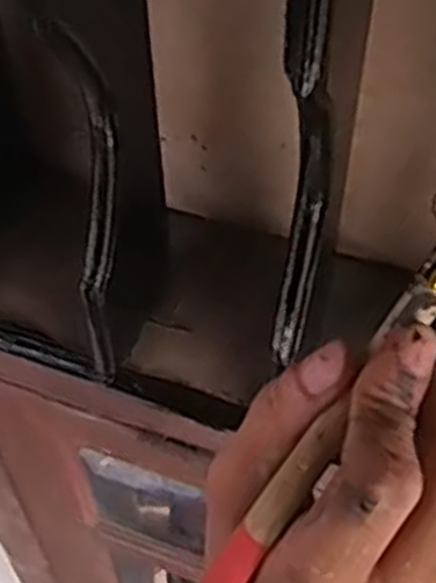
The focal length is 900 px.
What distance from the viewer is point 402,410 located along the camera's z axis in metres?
0.231

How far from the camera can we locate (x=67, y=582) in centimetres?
90.3

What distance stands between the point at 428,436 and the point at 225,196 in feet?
1.166

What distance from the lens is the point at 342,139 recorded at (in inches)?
16.09

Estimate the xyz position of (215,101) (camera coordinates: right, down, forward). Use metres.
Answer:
(-0.002, -0.106, 0.498)

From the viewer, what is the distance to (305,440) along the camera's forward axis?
24.4 centimetres

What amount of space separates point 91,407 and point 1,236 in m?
0.116

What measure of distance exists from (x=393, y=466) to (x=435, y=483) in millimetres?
17

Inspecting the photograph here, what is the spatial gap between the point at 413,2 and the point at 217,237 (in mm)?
221

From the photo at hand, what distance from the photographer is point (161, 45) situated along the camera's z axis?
468 millimetres

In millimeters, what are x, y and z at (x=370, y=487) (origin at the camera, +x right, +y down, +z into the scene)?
(35, 45, 215)

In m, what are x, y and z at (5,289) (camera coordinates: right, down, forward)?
(-0.129, -0.002, 0.548)

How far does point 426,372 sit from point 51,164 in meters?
0.353

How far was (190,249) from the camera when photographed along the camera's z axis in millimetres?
600

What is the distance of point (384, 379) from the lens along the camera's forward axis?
23.2 centimetres

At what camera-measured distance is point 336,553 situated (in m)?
0.222

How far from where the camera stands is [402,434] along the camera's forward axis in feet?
0.739
